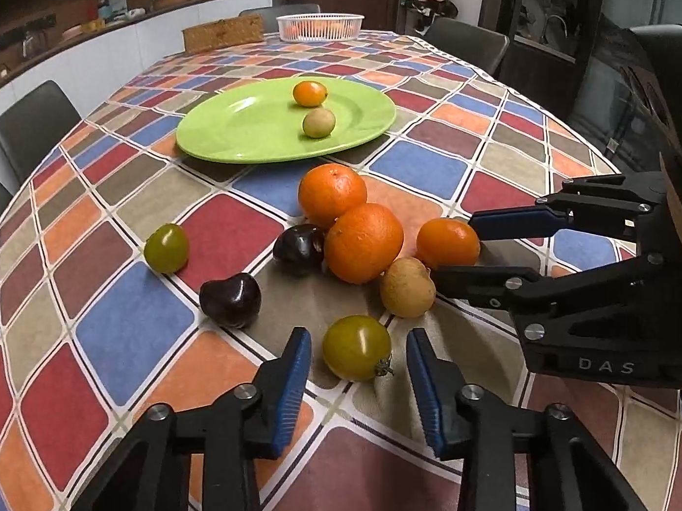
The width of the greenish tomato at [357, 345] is 1.1 inches.
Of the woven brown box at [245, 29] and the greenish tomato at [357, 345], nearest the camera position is the greenish tomato.
